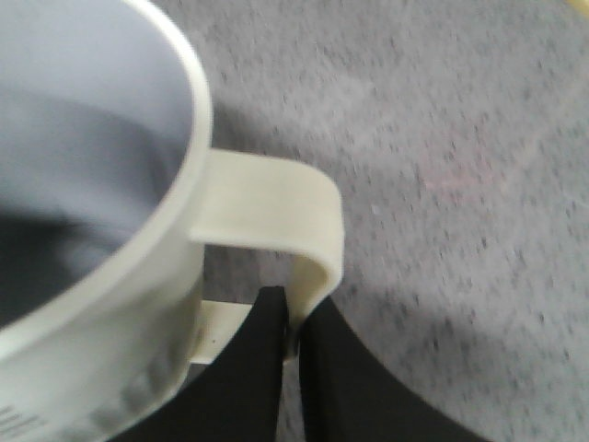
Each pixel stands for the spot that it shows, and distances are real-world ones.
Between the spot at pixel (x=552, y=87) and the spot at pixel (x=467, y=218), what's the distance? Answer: around 10.7cm
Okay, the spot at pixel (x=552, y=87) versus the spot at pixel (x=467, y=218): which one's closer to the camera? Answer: the spot at pixel (x=467, y=218)
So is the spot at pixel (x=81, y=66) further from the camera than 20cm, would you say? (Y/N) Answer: N
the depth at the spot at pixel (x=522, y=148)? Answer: around 22.1cm
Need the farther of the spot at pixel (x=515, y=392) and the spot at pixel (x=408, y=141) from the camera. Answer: the spot at pixel (x=408, y=141)
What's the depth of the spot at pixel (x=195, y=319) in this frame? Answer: around 11.9cm
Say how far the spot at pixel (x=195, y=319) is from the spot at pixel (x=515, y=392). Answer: around 12.0cm
